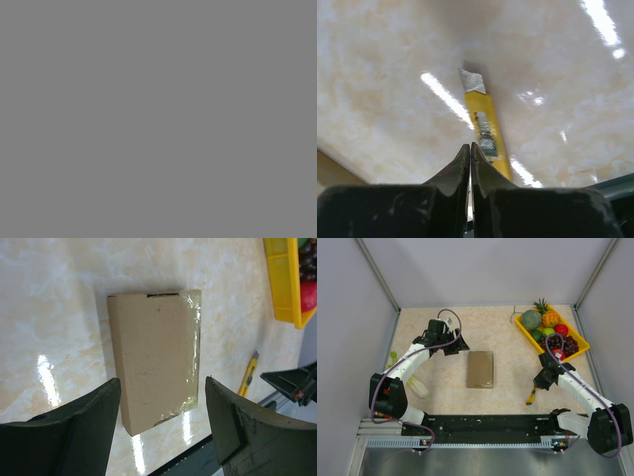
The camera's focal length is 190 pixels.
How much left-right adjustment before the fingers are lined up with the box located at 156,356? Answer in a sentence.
Compared with the fingertips, the box located at 156,356 sits off to the side by 8 mm to the left.
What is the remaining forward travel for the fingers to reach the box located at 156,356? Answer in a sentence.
Along where the gripper points, the separation between its tips and the box located at 156,356 is 93 mm.
